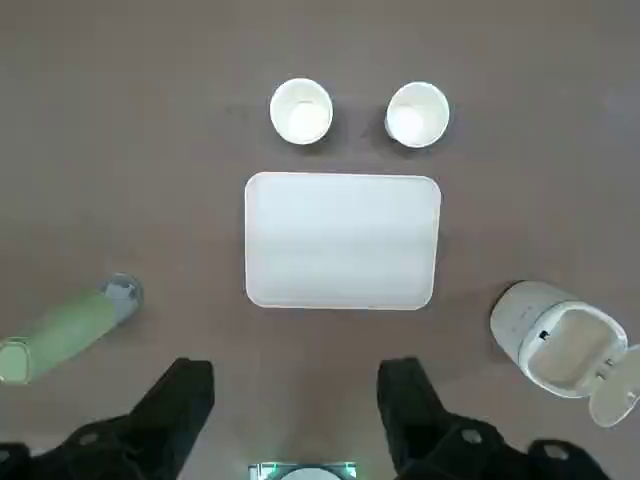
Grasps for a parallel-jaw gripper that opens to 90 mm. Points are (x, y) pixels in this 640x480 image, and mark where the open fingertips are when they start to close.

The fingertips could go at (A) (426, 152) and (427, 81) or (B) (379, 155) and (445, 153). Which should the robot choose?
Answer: A

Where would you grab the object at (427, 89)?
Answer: [[397, 86], [427, 148]]

